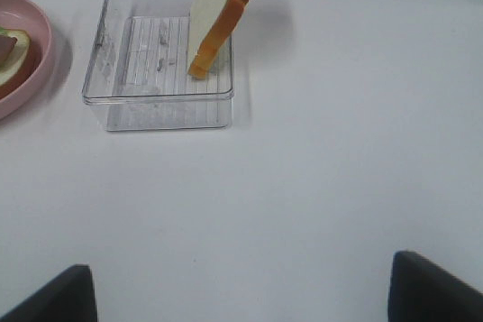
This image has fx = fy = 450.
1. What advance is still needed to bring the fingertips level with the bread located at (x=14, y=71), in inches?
roughly 14 in
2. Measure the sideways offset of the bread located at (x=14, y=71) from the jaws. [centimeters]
left 21 cm
